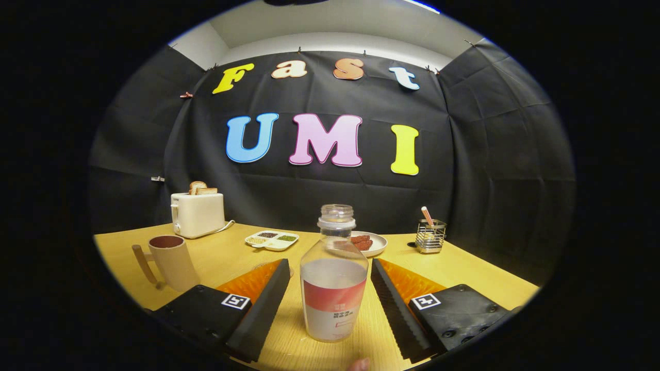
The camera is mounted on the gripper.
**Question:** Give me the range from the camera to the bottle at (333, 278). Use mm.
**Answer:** 114 mm

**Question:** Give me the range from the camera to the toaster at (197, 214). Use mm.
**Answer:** 427 mm

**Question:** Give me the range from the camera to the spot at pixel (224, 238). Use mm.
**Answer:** 463 mm

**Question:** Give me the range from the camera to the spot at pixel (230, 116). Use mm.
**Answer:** 777 mm

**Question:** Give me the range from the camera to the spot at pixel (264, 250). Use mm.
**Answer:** 397 mm

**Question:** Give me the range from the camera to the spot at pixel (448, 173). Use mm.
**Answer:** 783 mm

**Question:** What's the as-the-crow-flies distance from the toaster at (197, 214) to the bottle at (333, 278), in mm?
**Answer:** 561 mm

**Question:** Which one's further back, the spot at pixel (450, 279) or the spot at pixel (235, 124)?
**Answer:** the spot at pixel (235, 124)

